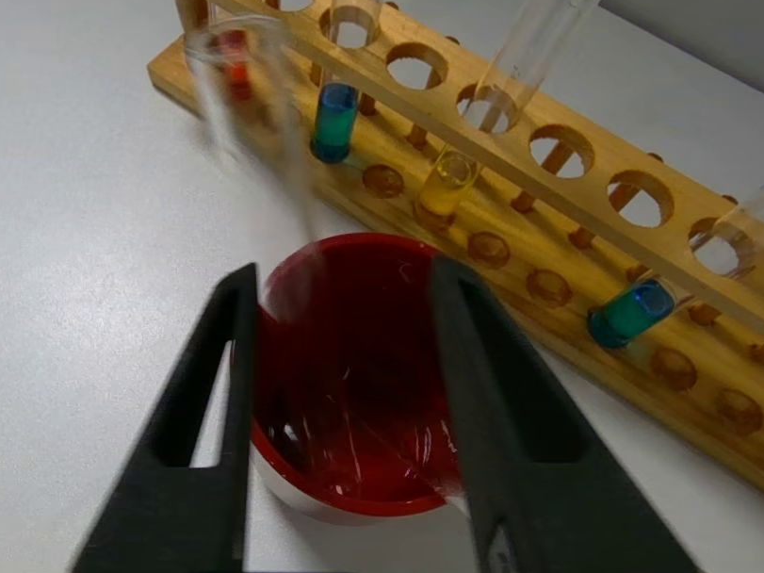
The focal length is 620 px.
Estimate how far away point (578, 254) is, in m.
0.276
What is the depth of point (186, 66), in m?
0.310
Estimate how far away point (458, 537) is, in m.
0.237
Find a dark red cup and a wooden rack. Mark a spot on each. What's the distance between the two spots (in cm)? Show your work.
Dark red cup: at (349, 381), depth ≈ 24.0 cm
Wooden rack: at (725, 401), depth ≈ 25.4 cm
Offset in the image plane ≈ 15.9 cm
Depth offset = 25.4 - 24.0 = 1.4 cm
Total distance = sqrt(offset in the image plane^2 + depth offset^2) = sqrt(15.9^2 + 1.4^2) = 16.0 cm
